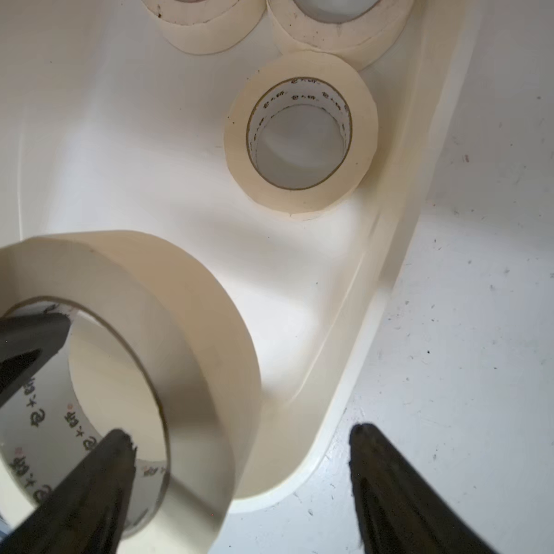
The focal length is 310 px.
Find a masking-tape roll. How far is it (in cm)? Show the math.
Pixel: (313, 79)
Endpoints: (241, 92), (364, 174)
Apparent size = √((364 − 241)² + (174 − 92)²) = 148 px
Real size ≈ 11.3 cm
Distance from the camera = focal length × real size ÷ apparent size = 310 × 11.3 ÷ 148 = 23.7 cm
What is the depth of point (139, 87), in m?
0.301
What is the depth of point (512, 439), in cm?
24.8
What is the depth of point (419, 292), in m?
0.259
